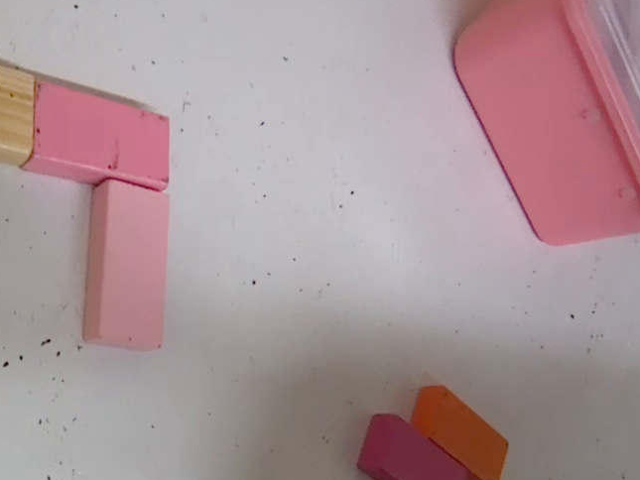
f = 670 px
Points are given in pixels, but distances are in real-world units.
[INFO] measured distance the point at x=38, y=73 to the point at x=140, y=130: 5 cm
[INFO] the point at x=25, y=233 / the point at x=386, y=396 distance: 21 cm
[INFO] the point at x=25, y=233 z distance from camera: 24 cm
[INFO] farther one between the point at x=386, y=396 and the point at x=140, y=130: the point at x=386, y=396
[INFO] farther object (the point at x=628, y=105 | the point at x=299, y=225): the point at x=628, y=105
